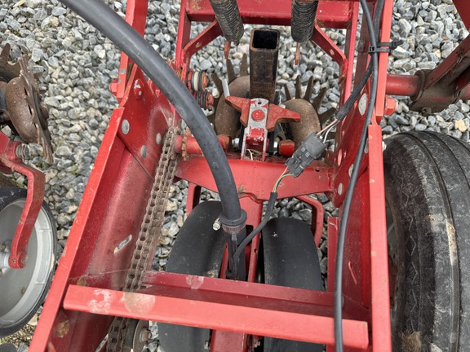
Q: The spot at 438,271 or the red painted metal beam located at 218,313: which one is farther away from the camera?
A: the spot at 438,271
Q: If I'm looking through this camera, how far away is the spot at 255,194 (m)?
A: 0.970 meters
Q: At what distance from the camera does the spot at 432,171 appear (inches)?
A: 33.0 inches
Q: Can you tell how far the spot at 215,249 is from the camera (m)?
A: 0.935 meters
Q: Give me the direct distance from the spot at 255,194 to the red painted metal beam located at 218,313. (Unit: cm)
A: 34.1 centimeters
